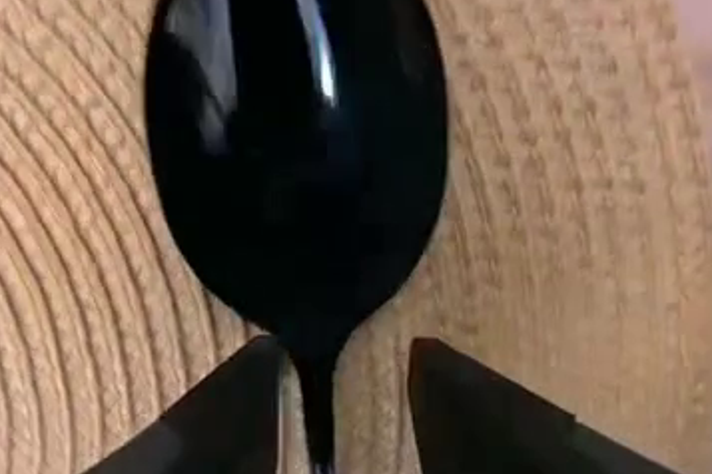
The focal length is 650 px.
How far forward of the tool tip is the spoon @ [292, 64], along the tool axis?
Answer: Approx. 1.0 cm.
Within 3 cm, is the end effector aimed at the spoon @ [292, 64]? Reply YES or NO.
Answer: NO.
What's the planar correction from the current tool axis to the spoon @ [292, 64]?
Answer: 1.0 cm to the left, then 4.9 cm up.
